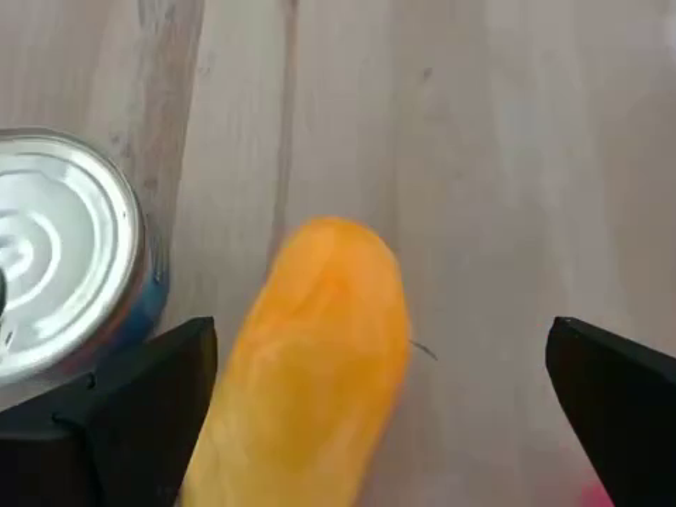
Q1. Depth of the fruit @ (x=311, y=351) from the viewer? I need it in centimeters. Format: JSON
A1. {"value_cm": 13.8}

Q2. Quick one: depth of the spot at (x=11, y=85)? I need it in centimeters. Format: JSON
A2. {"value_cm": 20.3}

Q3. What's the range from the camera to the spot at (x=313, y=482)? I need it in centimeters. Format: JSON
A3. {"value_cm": 13.5}

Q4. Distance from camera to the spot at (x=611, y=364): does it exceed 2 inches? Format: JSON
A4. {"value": true}

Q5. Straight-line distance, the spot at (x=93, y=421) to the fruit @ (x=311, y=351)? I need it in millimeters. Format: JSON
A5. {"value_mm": 81}

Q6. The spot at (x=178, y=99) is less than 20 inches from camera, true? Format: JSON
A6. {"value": true}

